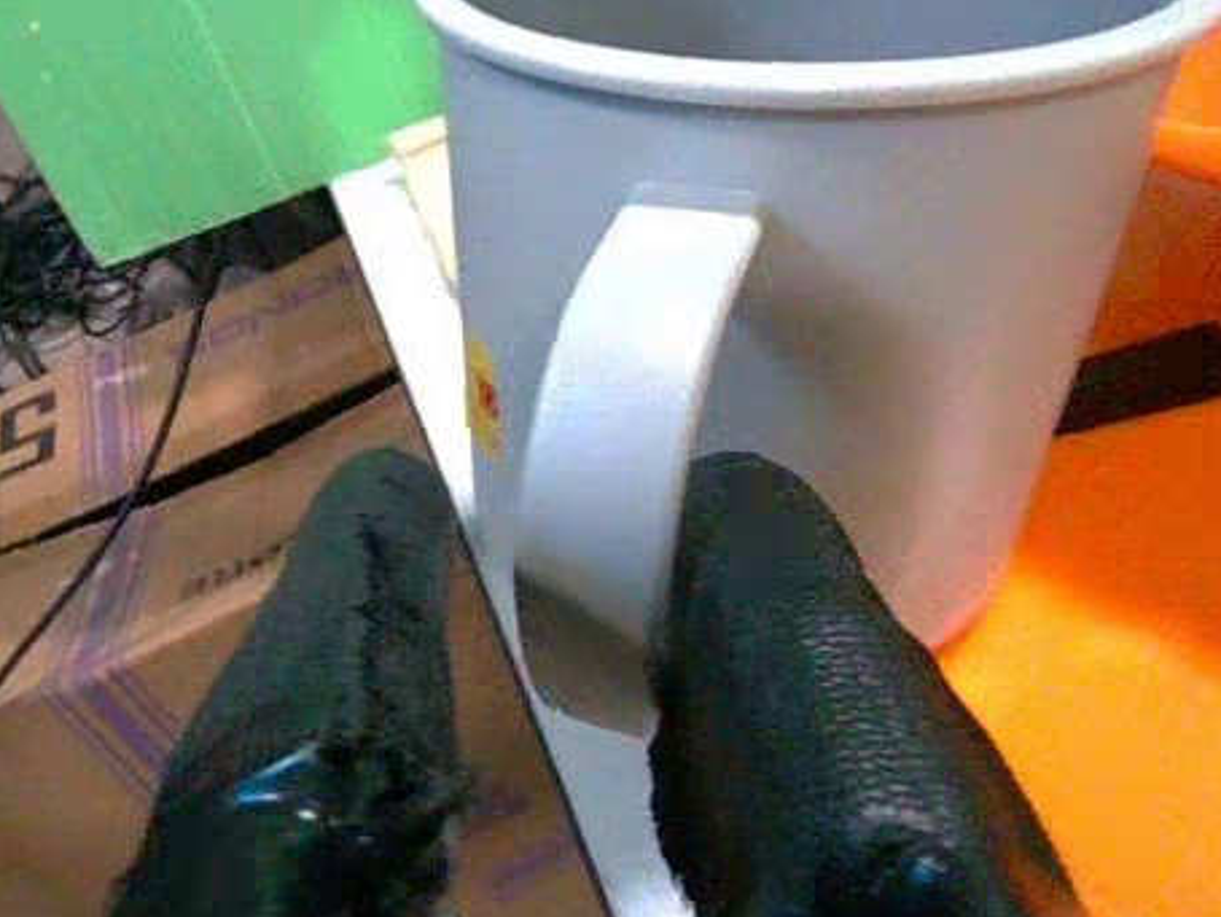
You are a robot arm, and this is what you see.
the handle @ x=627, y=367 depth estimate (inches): 3.2
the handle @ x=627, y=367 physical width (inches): 0.5
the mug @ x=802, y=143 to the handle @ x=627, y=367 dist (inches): 1.2
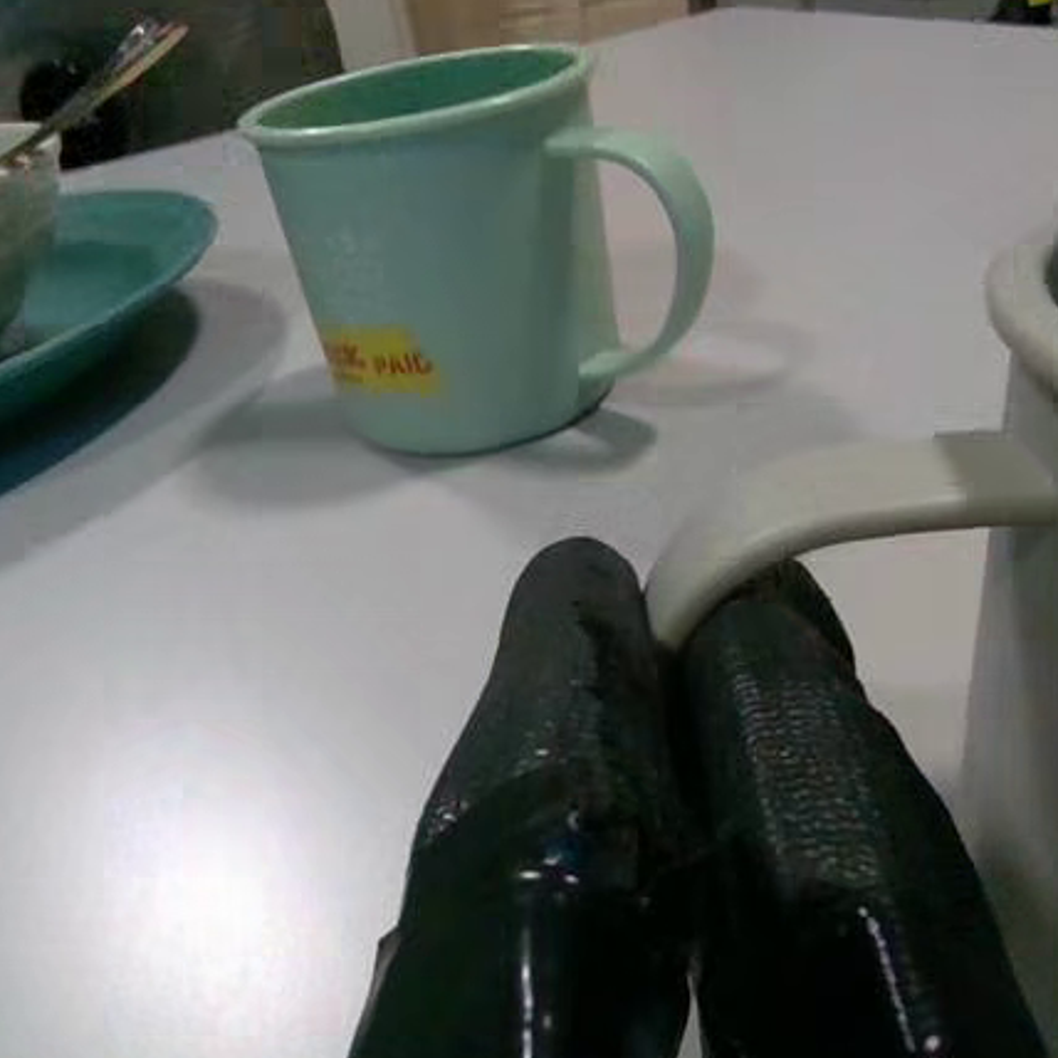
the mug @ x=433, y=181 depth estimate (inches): 7.8
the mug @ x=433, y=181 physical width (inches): 3.4
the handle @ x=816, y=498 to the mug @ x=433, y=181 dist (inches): 5.5
